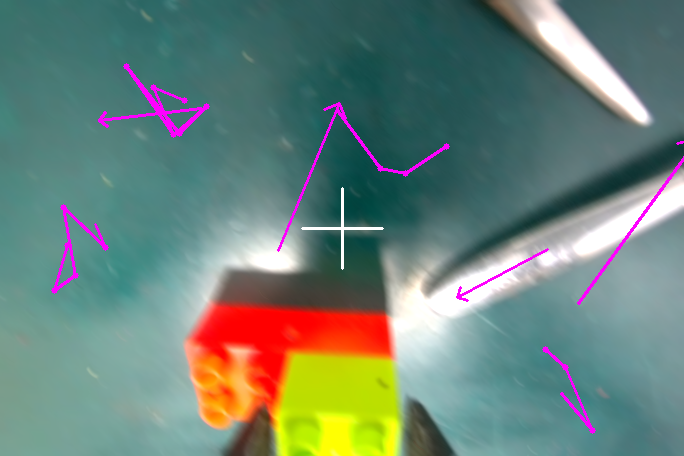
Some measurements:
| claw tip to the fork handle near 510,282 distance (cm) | 6.7 |
